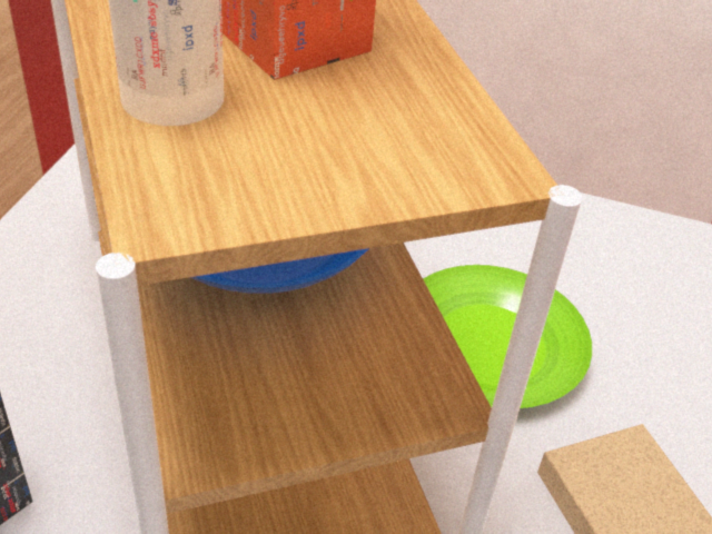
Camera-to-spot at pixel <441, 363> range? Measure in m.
0.527m.
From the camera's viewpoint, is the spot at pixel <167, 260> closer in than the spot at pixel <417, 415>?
Yes.
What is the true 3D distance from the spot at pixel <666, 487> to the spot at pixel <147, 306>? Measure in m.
0.380m.
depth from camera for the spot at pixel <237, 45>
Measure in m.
0.461m.
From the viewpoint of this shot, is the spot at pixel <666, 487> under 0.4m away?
No.
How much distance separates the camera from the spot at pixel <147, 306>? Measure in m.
0.544m.
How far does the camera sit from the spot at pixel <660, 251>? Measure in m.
0.877m.
